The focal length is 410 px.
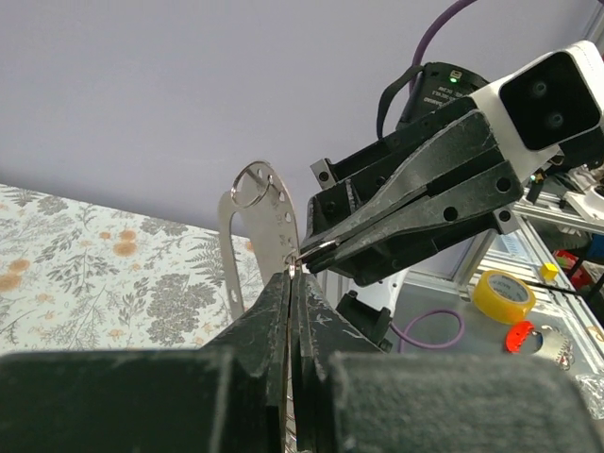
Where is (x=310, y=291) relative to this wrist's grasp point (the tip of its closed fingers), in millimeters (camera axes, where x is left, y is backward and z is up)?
(-5, 32, 2)

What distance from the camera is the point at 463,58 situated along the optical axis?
622 mm

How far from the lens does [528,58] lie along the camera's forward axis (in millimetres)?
614

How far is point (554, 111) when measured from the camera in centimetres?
20.0

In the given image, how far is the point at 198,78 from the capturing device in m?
0.677

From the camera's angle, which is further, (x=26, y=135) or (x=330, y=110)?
(x=26, y=135)

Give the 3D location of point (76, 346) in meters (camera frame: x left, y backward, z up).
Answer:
(0.305, -0.543, -0.163)

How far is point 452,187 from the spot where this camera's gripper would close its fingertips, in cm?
9.9

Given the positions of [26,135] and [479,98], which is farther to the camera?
[26,135]

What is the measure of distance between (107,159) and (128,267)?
23.0 centimetres

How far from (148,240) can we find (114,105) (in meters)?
0.247

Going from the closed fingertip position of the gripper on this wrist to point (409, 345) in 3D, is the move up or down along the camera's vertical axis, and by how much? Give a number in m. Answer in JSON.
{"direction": "down", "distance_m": 0.177}

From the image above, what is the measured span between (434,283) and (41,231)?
745 mm

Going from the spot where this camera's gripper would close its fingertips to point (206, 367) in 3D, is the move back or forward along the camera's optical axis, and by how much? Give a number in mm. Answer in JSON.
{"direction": "back", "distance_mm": 117}

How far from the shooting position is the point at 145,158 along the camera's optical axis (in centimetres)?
76.4

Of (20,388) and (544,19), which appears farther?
(544,19)

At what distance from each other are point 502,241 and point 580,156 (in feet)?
2.922

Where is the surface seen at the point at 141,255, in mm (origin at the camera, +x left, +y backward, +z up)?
(285, -717, -51)

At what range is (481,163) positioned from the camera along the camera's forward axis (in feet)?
0.660

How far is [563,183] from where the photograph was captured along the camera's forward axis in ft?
4.266

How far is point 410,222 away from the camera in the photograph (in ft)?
0.603

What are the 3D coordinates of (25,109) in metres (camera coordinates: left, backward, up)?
(0.506, -0.735, 0.214)

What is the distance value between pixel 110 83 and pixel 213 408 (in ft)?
2.564

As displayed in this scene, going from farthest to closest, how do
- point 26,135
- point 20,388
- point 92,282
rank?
point 26,135
point 92,282
point 20,388

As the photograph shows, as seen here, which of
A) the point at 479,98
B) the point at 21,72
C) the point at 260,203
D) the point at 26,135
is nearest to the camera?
the point at 260,203

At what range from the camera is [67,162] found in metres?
0.785

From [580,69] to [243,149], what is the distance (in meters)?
0.604
